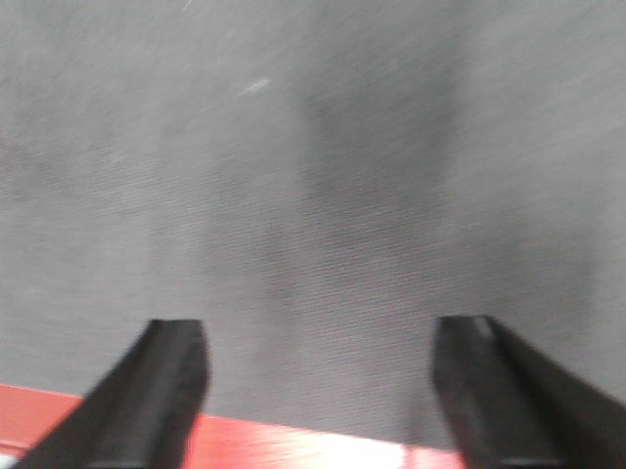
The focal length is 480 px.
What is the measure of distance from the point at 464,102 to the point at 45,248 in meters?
0.182

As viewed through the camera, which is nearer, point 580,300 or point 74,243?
point 580,300

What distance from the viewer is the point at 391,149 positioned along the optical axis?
0.191 metres

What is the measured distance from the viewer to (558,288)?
184 mm

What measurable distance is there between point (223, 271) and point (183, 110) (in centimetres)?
6.8

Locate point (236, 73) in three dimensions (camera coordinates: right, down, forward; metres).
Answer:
(-0.031, -0.059, 0.197)

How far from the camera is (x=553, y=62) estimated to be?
0.605ft

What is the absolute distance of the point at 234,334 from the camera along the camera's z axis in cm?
19.8

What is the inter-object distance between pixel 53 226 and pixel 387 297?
142 millimetres

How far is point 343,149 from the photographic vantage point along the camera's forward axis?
19.3cm

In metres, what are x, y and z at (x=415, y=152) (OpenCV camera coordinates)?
(0.040, -0.026, 0.190)

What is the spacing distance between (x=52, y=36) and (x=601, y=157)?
0.735 feet

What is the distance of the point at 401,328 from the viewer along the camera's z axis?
0.626 ft

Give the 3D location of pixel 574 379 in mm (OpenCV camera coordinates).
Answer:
(45, 28, 84)

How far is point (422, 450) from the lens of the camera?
190 millimetres

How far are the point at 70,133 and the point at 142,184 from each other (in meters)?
0.037

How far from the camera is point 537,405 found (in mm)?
82

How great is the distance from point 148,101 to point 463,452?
0.565 ft

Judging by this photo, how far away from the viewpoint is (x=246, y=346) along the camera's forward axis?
0.198 m
